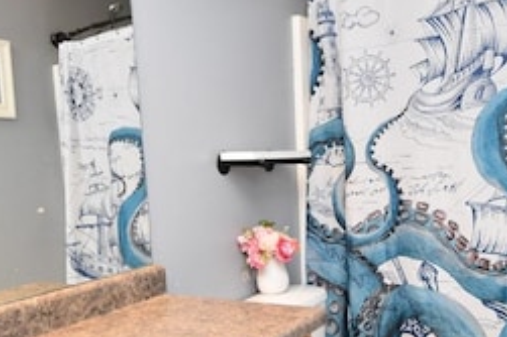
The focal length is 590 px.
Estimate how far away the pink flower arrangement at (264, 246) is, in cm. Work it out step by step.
Opposite edges: (236, 244), (299, 244)
Physical span ≈ 22.3 cm
Apparent span = 299 - 236 = 63 px
Distance from the camera = focal length · physical span / apparent span = 590 · 22.3 / 63 = 208.8 cm
